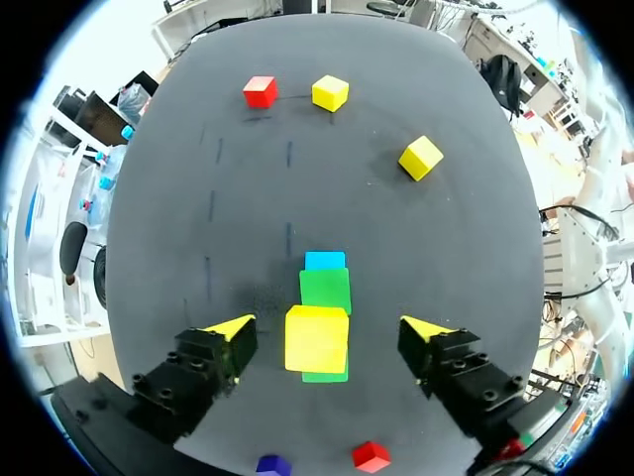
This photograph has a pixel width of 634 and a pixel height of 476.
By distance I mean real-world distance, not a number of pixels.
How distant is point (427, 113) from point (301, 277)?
26.1 centimetres

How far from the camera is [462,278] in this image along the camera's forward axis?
0.186 metres

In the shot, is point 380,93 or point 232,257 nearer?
point 232,257

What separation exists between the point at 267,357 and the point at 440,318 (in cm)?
17.5

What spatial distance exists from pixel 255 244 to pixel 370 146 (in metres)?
0.156

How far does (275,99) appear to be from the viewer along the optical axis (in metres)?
0.213

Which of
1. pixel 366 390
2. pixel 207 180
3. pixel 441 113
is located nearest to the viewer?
pixel 366 390

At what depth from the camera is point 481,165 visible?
209 mm

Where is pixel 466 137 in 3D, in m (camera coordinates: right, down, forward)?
(0.193, -0.145, 0.214)

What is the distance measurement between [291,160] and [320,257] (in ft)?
0.357

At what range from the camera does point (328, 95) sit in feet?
0.611

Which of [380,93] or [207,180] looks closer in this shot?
[207,180]

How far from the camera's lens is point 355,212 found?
0.634 ft

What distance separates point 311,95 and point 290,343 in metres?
0.263

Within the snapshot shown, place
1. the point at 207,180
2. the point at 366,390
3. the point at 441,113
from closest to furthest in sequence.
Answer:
the point at 366,390, the point at 207,180, the point at 441,113

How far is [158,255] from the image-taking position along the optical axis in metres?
0.181

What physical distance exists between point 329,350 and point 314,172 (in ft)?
0.533

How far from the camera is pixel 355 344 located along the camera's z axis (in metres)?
0.176

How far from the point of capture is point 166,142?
0.666 feet

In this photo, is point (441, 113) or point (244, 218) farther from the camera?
point (441, 113)

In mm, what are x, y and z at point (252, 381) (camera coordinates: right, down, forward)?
(-75, 140, 167)

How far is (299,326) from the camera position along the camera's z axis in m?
0.093

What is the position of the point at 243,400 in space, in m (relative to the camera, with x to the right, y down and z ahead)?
(-0.089, 0.169, 0.162)
